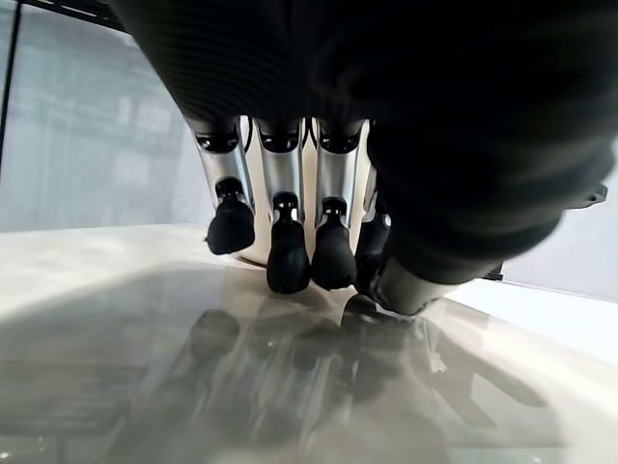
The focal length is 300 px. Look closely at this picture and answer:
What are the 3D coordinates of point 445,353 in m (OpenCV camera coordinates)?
(0.049, 0.039, 0.114)

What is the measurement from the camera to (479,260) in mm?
64

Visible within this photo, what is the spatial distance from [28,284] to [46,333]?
0.197ft

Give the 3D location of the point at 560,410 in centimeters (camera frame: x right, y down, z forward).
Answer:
(7.5, 4.9, 9.2)

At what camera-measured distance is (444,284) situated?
0.077m

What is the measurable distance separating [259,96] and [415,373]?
8.9 cm

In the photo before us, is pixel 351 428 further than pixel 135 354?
No

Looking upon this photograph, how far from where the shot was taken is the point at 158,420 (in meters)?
0.064

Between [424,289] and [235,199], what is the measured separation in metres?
0.093

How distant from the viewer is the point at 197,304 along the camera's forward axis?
0.133m

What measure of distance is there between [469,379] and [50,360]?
122 mm

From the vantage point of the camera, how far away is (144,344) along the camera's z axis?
0.096 m

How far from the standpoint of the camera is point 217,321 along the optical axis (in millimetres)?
114

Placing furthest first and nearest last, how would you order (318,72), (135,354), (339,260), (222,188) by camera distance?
(222,188) > (339,260) > (135,354) > (318,72)

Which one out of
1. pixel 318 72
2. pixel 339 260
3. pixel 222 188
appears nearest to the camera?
pixel 318 72

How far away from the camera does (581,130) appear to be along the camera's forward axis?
43 millimetres

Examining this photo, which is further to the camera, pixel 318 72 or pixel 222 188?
pixel 222 188

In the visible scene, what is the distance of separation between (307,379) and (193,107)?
7.5cm

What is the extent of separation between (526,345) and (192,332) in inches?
5.89

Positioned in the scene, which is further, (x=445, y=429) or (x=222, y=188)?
(x=222, y=188)

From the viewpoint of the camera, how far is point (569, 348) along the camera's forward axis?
0.144m

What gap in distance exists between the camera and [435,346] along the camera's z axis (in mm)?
117

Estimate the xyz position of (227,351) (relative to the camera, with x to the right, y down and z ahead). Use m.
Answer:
(-0.026, 0.031, 0.092)
